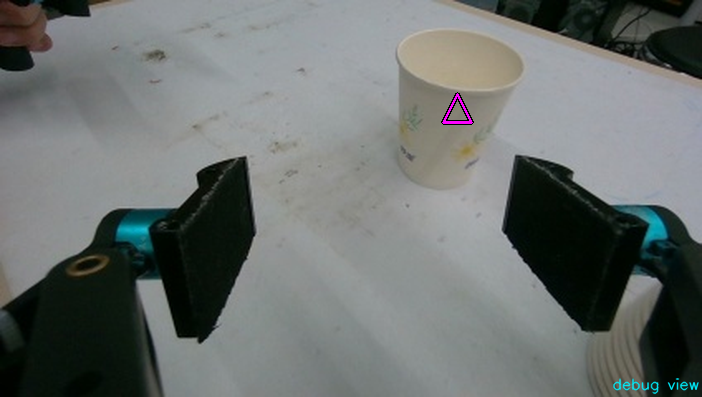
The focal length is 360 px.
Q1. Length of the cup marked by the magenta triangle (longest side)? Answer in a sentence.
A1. It's about 10 centimetres long.

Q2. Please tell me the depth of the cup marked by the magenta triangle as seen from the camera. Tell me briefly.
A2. Maybe 19 centimetres.

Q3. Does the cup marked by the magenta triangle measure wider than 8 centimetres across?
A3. no

